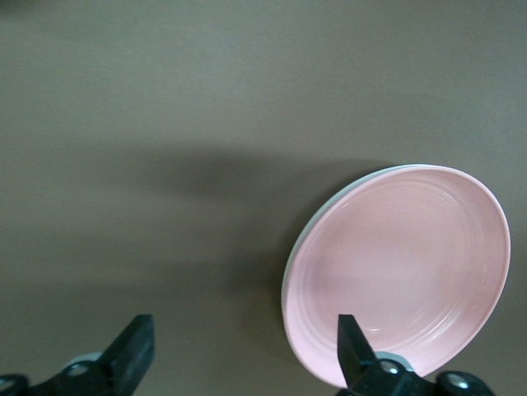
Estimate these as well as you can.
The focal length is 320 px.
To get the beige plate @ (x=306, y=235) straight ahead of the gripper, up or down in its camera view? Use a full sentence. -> Pointing the TCP at the beige plate means moving it in the image up.
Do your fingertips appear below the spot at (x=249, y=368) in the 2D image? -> No.
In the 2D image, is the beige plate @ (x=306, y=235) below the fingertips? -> No.
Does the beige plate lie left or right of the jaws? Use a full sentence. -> With respect to the fingers, the beige plate is located on the right.
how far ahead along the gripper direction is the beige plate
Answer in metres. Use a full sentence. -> The approach-axis offset between the TCP and the beige plate is 0.079 m.
